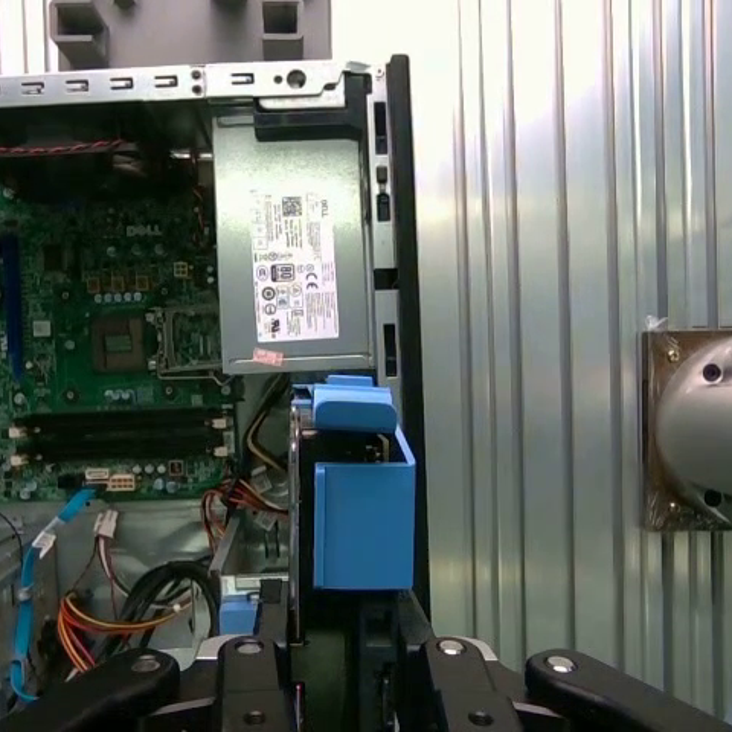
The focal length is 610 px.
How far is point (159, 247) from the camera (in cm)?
44.4
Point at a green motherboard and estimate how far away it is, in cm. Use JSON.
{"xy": [66, 327], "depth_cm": 45.2}
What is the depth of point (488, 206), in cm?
47.2
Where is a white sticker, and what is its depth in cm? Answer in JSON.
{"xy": [293, 243], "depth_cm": 31.3}
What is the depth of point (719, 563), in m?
0.480
